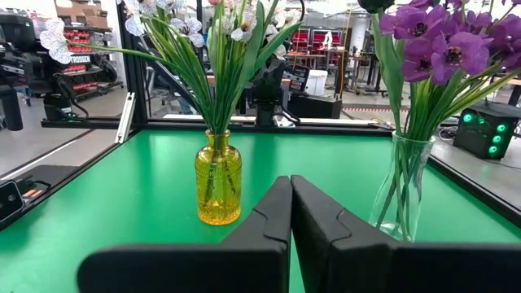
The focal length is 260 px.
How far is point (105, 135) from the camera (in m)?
0.750
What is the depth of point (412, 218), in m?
0.333
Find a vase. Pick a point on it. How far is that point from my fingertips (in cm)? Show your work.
Where the fingertips would meet: pixel (286, 192), depth ~ 10.9 cm
Vase: pixel (217, 159), depth ~ 33.4 cm
Forward = object depth - fingertip depth = 33.4 - 10.9 = 22.5 cm
Right of the fingertips ~ -6.5 cm
Down from the fingertips ~ -0.4 cm
Total distance = sqrt(forward**2 + right**2 + down**2) = sqrt(22.5**2 + (-6.5)**2 + (-0.4)**2) = 23.4 cm
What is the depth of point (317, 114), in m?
2.736
